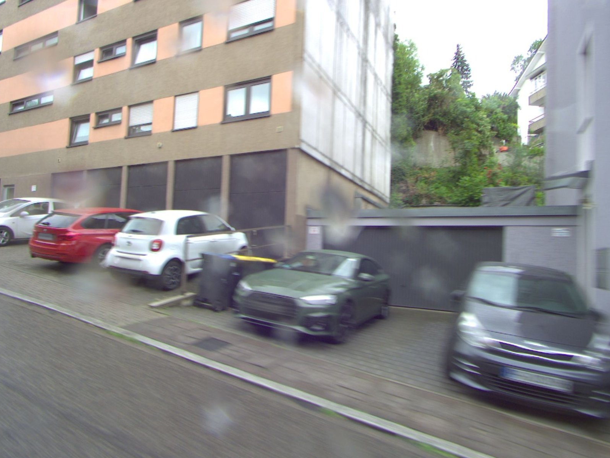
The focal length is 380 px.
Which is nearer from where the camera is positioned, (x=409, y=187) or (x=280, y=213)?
(x=280, y=213)

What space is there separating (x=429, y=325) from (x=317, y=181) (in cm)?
611

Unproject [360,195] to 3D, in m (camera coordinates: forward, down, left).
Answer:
(15.74, -1.32, -2.33)

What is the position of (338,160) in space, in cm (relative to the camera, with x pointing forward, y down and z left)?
(1401, -243, -125)

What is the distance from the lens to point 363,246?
1110 centimetres

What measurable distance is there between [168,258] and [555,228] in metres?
8.82

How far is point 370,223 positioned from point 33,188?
52.3 ft

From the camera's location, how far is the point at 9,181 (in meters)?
18.4

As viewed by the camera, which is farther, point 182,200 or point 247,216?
point 182,200

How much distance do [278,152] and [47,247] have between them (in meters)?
6.55

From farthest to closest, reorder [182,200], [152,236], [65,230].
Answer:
[182,200]
[65,230]
[152,236]

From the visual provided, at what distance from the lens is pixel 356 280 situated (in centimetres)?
670

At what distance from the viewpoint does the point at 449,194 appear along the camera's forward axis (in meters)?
22.9

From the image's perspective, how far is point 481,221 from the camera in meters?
9.65

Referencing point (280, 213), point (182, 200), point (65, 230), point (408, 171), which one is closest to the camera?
point (65, 230)

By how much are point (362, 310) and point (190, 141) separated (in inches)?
369

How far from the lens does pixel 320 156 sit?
1253 cm

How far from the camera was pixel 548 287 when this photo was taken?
570cm

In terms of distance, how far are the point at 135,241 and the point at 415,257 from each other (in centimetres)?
712

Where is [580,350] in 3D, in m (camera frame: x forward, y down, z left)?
(3.76, 1.17, -2.76)

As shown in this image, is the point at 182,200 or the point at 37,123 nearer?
the point at 182,200

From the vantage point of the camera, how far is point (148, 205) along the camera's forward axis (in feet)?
46.0

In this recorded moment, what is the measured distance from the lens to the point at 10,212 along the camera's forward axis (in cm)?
1154
